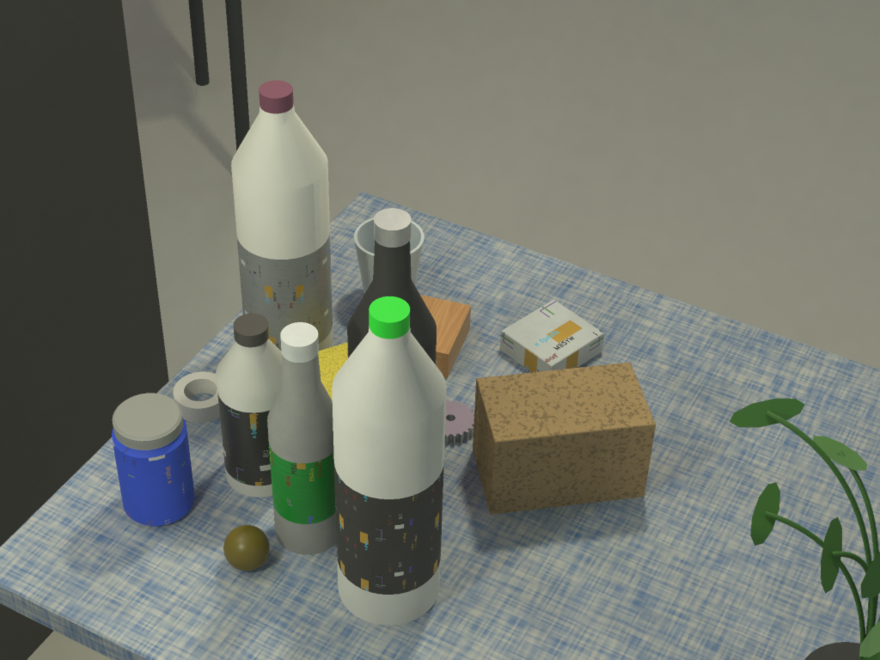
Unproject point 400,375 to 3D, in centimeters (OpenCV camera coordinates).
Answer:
(-3.0, 3.4, 113.6)

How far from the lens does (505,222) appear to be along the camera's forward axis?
9.464 feet

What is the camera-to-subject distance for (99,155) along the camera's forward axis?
1860 mm

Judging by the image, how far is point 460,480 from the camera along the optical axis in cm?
142.4

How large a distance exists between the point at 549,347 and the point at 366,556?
1.220 feet

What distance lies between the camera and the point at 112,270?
6.456 feet

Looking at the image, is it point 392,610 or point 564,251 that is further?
point 564,251

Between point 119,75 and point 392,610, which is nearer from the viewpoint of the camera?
point 392,610

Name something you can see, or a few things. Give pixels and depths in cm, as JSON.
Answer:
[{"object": "bottle", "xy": [248, 404], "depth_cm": 132.6}]

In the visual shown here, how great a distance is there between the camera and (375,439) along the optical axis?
1153 millimetres

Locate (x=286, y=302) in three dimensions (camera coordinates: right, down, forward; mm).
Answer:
(-145, -26, 1452)

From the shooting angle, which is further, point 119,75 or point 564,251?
point 564,251

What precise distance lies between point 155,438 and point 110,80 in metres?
0.67

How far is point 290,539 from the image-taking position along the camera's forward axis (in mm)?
1343

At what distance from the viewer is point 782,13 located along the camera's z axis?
351.7 cm

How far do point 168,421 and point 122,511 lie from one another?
123 mm

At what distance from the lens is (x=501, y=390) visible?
1.38m

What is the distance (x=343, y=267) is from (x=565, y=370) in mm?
354
